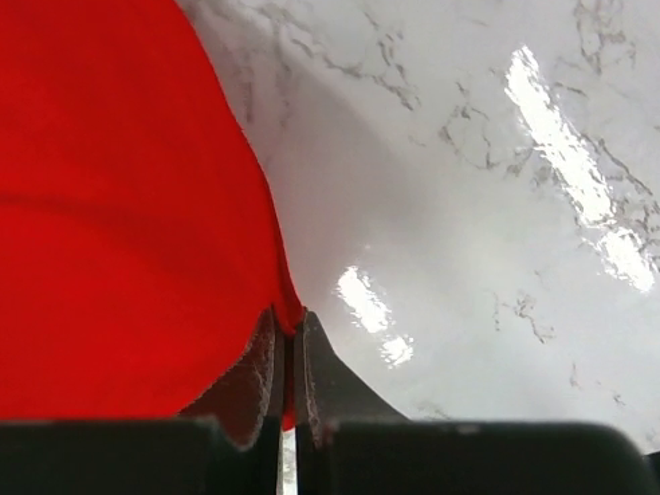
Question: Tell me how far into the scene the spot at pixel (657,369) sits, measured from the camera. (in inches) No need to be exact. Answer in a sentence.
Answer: The z-distance from the camera to the spot at pixel (657,369) is 7 in.

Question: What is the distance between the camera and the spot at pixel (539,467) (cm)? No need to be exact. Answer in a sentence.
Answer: The camera sees the spot at pixel (539,467) at a depth of 3 cm.

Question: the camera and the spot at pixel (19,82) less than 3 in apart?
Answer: nope

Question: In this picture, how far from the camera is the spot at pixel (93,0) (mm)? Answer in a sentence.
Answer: Measured from the camera, the spot at pixel (93,0) is 164 mm away.

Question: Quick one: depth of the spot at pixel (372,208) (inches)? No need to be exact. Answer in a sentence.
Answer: The spot at pixel (372,208) lies at roughly 7 in from the camera.

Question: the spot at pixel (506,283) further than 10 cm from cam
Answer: yep

